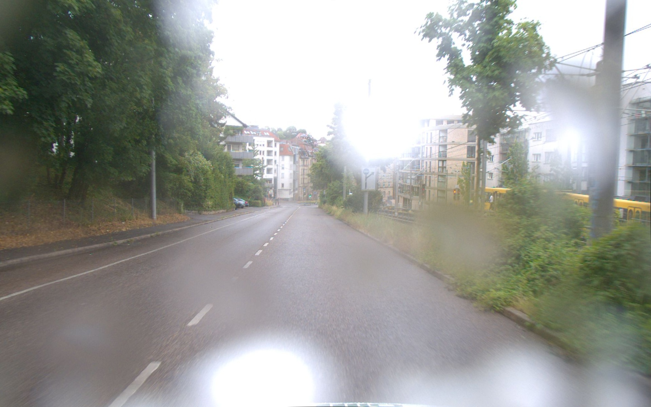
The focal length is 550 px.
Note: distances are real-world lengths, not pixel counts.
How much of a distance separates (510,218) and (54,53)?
1226cm

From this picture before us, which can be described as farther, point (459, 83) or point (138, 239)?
point (138, 239)

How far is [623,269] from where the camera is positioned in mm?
6108

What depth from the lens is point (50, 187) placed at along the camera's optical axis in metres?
24.0

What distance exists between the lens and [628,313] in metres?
6.10

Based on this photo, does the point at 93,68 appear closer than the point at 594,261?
No

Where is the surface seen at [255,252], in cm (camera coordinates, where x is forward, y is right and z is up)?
(1590, -219, -144)

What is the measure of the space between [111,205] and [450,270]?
2077 centimetres

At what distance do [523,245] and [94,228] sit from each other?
1799 centimetres

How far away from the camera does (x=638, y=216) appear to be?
20.7 feet

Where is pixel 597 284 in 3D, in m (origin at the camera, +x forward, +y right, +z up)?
(6.55, 3.20, -0.96)

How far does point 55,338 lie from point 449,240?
9660mm

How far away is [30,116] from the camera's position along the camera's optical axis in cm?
1781

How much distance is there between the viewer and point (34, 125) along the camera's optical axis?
17593 mm

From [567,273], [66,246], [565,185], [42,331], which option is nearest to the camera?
[42,331]

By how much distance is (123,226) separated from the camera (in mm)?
24518

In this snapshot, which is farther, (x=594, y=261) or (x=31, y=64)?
(x=31, y=64)

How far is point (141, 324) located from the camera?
21.8ft

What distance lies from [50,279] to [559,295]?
364 inches

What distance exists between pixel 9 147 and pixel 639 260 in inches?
671

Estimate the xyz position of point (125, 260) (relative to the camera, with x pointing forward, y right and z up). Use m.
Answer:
(13.95, -5.24, -1.48)

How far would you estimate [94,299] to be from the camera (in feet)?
27.9

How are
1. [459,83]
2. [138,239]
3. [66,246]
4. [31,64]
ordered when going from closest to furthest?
[459,83]
[31,64]
[66,246]
[138,239]
